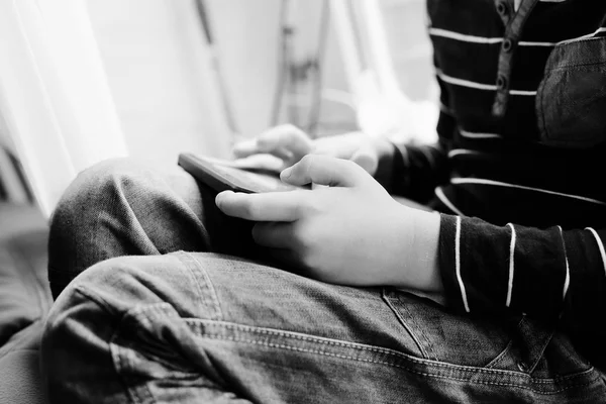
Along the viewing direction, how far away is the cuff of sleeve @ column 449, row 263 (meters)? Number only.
0.443
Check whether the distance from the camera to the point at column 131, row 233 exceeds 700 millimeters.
No
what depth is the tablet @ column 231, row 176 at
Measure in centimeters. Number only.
48.0
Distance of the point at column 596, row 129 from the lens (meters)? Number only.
0.487
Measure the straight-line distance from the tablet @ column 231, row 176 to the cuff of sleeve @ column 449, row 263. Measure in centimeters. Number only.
16.2
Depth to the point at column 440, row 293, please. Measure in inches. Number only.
17.8
